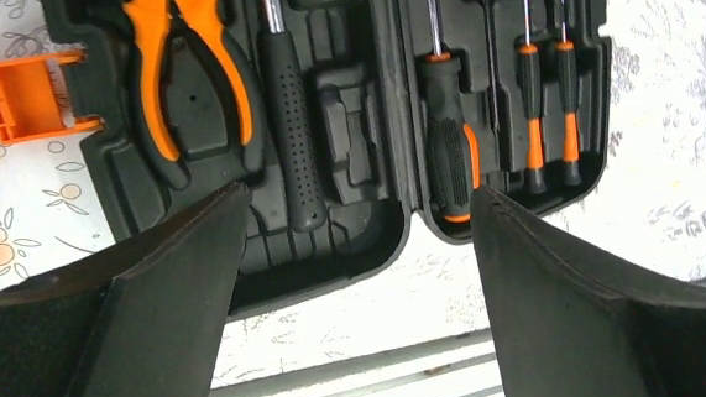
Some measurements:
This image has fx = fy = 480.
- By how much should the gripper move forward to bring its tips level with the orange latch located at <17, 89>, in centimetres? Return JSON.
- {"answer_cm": 6.9}
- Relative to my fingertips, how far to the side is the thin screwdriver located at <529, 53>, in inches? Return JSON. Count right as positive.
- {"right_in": 4.0}
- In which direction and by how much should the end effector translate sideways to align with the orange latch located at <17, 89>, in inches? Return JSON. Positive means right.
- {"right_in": -6.0}
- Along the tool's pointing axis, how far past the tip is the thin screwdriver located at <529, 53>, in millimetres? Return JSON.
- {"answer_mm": 139}
